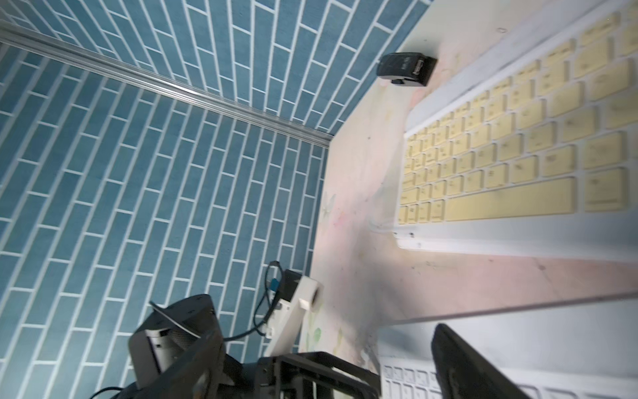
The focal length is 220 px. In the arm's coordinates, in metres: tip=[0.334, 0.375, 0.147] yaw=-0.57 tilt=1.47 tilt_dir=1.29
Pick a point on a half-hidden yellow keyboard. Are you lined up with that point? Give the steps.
Half-hidden yellow keyboard: pixel (519, 179)
Going straight down, the gripper lands at: (538, 364)
Error right in the image ~ 0.058 m (as if seen from straight overhead; perspective puts the point's pixel left of the landing spot)
Error up in the image ~ 0.079 m
Image right, in the arm's axes = (cos(yaw), sin(yaw)) = (cos(-0.57), sin(-0.57)) = (0.842, -0.540)
Image up, in the arm's axes = (-sin(yaw), cos(yaw)) = (0.540, 0.842)
Move = error right * image right + error up * image up = 0.058 * (0.842, -0.540) + 0.079 * (0.540, 0.842) = (0.091, 0.035) m
New position = tip + move = (0.334, 0.375) + (0.091, 0.035) = (0.425, 0.410) m
Distance to move = sqrt(0.091**2 + 0.035**2) = 0.097 m
Lined up (within 0.02 m)? 0.097 >= 0.02, so no
